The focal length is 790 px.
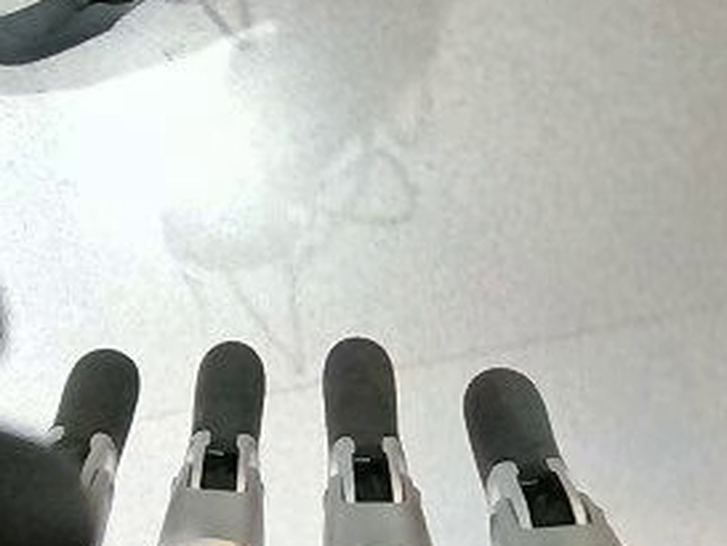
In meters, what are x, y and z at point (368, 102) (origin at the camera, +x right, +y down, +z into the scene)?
(0.001, -0.112, 0.556)

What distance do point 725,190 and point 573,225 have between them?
0.339 ft

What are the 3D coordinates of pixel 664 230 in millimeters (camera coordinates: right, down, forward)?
(208, -27, 611)

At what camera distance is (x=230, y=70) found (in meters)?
0.535

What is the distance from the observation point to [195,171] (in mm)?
546

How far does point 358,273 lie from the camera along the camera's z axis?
0.584 m

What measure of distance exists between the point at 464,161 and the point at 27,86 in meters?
0.298

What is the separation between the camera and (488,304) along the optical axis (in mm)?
606

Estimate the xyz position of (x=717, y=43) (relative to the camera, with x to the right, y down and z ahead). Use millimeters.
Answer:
(223, -144, 582)

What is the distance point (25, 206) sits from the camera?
0.532 metres

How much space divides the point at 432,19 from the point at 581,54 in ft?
0.332

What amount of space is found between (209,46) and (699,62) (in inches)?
12.60

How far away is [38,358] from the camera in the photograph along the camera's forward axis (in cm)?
56.1

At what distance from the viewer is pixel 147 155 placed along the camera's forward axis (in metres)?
0.539

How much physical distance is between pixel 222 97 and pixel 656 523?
0.486 m

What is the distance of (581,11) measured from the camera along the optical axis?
564 millimetres

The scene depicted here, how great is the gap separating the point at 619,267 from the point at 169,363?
334mm

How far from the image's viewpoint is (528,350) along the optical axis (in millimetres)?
621
